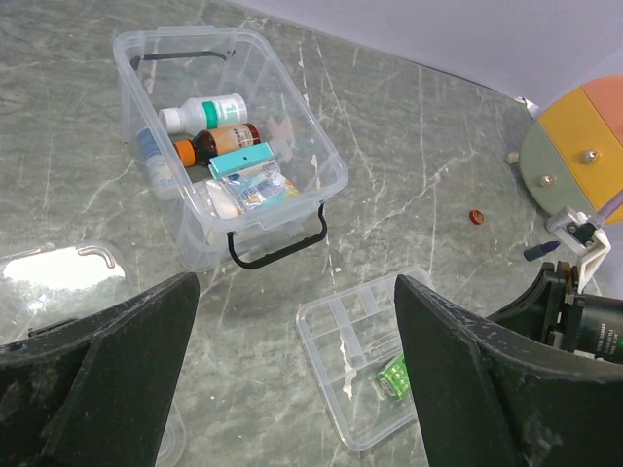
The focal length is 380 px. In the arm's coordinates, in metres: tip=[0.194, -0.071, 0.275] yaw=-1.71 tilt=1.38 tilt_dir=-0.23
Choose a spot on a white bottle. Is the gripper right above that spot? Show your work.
White bottle: at (200, 114)
Spot straight below the gripper: (194, 375)
Error right in the image ≈ -0.043 m
Error up in the image ≈ 0.281 m
Image right, in the arm's axes = (cos(yaw), sin(yaw)) = (cos(-1.71), sin(-1.71)) = (-0.139, -0.990)
Image up, in the arm's axes = (-sin(yaw), cos(yaw)) = (0.990, -0.139)
Move = error right × image right + error up × image up = -0.043 × (-0.139, -0.990) + 0.281 × (0.990, -0.139) = (0.284, 0.004) m
Target = tip + move = (0.194, -0.071) + (0.284, 0.004) = (0.478, -0.067) m
Distance to move = √(0.284² + 0.004²) = 0.284 m
Lined up (within 0.02 m)? 0.284 ≥ 0.02, so no
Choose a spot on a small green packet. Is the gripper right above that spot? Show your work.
Small green packet: at (392, 378)
Spot straight below the gripper: (194, 375)
Error right in the image ≈ 0.213 m
Error up in the image ≈ 0.007 m
Image right, in the arm's axes = (cos(yaw), sin(yaw)) = (cos(-1.71), sin(-1.71)) = (-0.139, -0.990)
Image up, in the arm's axes = (-sin(yaw), cos(yaw)) = (0.990, -0.139)
Move = error right × image right + error up × image up = 0.213 × (-0.139, -0.990) + 0.007 × (0.990, -0.139) = (-0.023, -0.212) m
Target = tip + move = (0.194, -0.071) + (-0.023, -0.212) = (0.171, -0.283) m
Distance to move = √((-0.023)² + (-0.212)²) = 0.213 m
Lined up (within 0.02 m)? 0.213 ≥ 0.02, so no
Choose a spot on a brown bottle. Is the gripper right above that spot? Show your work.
Brown bottle: at (210, 143)
Spot straight below the gripper: (194, 375)
Error right in the image ≈ -0.026 m, ignoring height (the point only appears right of the landing spot because of the viewpoint)
Error up in the image ≈ 0.242 m
Image right, in the arm's axes = (cos(yaw), sin(yaw)) = (cos(-1.71), sin(-1.71)) = (-0.139, -0.990)
Image up, in the arm's axes = (-sin(yaw), cos(yaw)) = (0.990, -0.139)
Move = error right × image right + error up × image up = -0.026 × (-0.139, -0.990) + 0.242 × (0.990, -0.139) = (0.243, -0.008) m
Target = tip + move = (0.194, -0.071) + (0.243, -0.008) = (0.437, -0.079) m
Distance to move = √(0.243² + (-0.008)²) = 0.243 m
Lined up (within 0.02 m)? 0.243 ≥ 0.02, so no
